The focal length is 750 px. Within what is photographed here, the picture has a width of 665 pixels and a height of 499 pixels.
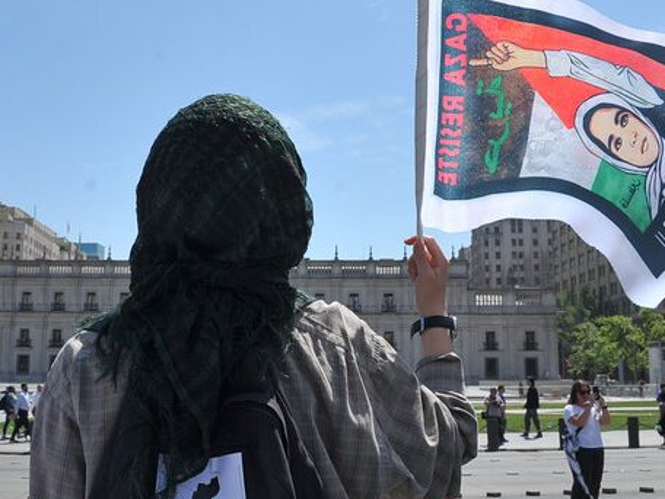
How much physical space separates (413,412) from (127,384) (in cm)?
66

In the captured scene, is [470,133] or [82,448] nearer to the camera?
[82,448]

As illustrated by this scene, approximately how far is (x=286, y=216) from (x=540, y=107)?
3800 mm

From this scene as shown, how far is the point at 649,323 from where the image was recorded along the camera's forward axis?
71842 mm

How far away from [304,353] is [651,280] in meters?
3.58

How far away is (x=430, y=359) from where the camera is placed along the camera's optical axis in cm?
205

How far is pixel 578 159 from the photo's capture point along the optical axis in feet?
16.4

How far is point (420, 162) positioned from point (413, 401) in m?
2.20

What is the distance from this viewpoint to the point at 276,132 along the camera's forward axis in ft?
5.62

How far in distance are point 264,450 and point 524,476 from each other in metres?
14.4

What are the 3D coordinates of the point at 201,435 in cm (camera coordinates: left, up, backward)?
(25, -36, -145)

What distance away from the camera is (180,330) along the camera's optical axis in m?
1.52

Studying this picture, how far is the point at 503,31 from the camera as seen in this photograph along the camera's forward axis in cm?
509

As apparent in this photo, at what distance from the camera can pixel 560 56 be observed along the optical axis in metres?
5.15

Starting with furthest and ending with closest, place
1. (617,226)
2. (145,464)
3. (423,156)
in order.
(617,226) → (423,156) → (145,464)

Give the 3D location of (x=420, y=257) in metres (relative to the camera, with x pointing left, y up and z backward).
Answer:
(-0.26, -0.02, -2.27)

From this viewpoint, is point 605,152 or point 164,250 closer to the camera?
point 164,250

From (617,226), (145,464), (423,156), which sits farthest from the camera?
(617,226)

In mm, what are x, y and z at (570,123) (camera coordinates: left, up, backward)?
(-1555, 826, -5061)

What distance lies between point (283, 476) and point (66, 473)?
47cm

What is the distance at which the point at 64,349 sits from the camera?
1617mm

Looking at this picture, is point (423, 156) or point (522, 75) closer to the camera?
point (423, 156)

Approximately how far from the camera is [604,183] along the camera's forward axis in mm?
4921
